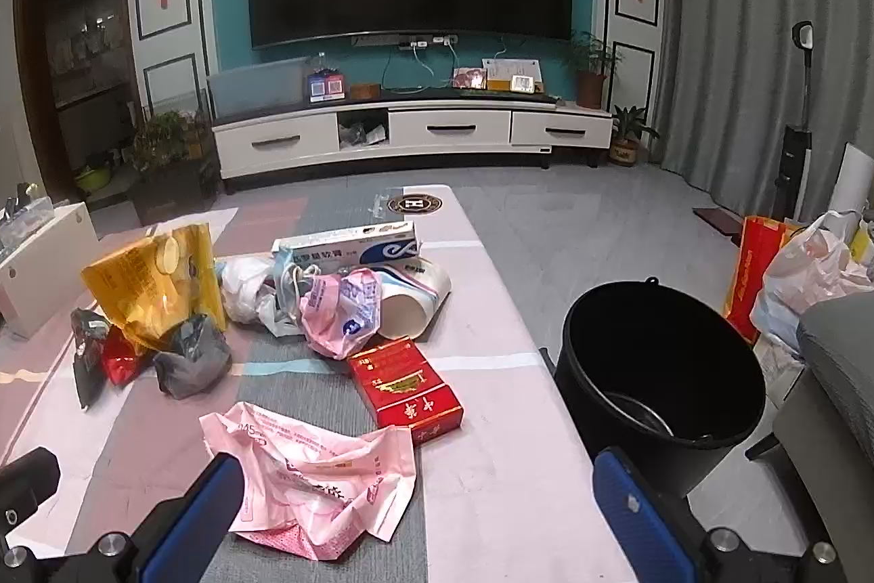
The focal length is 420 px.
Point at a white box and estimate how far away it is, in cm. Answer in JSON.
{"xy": [368, 244], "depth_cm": 36.5}
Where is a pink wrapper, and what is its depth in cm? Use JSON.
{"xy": [319, 486], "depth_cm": 22.4}
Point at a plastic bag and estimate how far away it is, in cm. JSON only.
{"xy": [195, 357], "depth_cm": 30.7}
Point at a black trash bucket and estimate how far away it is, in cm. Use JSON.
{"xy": [654, 376], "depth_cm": 47.8}
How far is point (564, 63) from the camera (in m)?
1.890
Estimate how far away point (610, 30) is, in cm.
176.2
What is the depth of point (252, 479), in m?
0.227
